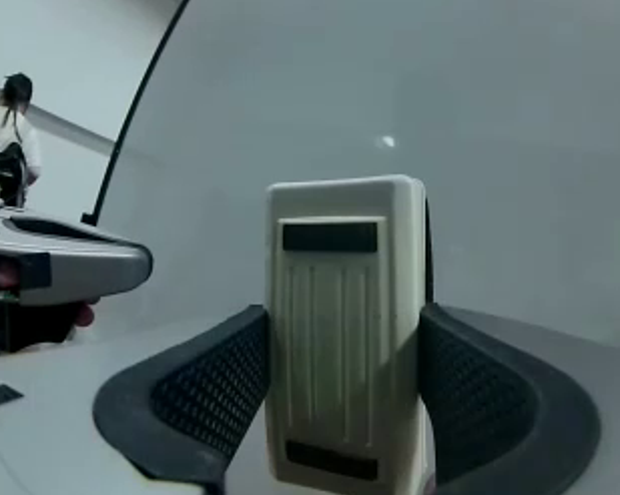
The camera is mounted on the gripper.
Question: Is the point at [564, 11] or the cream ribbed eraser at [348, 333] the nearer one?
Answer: The cream ribbed eraser at [348, 333]

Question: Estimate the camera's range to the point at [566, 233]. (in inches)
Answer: Roughly 8.0 in

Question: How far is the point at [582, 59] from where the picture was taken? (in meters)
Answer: Roughly 0.181 m

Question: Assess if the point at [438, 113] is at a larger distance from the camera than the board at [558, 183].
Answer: Yes

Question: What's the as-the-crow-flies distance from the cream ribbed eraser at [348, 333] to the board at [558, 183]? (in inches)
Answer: Roughly 9.2 in

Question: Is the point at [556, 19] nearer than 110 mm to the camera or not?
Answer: No

